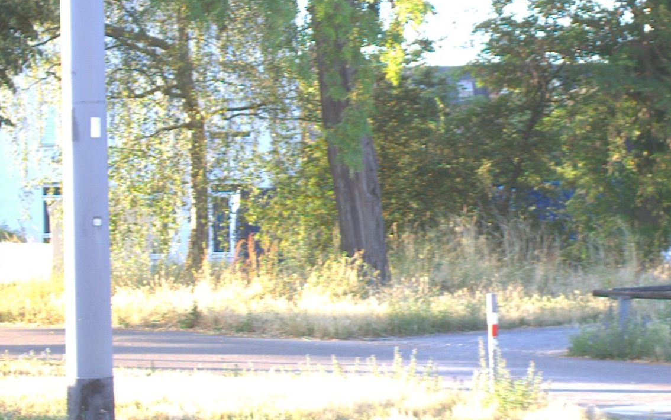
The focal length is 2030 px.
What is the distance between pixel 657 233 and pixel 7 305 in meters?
11.2

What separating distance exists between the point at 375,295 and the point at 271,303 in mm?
1393

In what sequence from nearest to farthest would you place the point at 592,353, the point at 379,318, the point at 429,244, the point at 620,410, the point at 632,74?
the point at 620,410 < the point at 592,353 < the point at 379,318 < the point at 632,74 < the point at 429,244

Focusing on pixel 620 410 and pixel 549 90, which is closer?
pixel 620 410

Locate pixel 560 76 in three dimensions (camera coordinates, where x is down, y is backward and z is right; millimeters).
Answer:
(-2432, -37453, 4140)

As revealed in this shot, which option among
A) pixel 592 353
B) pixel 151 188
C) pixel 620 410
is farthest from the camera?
pixel 151 188

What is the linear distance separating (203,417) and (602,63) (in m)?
24.5

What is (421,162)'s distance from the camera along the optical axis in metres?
39.2

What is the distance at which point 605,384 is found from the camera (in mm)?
18408

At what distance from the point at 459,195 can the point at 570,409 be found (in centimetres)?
2250

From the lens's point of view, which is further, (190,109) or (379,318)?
(190,109)

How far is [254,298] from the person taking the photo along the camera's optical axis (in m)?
27.7

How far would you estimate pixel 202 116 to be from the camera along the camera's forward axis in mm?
35270

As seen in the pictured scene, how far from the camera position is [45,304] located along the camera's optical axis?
96.5 ft

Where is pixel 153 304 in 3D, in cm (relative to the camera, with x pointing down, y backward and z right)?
(130, -2816, -253)

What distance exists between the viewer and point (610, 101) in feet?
115

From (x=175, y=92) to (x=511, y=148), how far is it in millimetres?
7323

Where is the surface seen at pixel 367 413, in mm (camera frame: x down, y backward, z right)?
(1548, -15537, 247)

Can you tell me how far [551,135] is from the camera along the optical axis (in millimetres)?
37042

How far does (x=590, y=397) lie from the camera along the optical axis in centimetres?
1727

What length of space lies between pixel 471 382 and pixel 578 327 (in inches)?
271

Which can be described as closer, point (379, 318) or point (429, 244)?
point (379, 318)

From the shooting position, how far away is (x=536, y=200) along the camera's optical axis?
3832cm
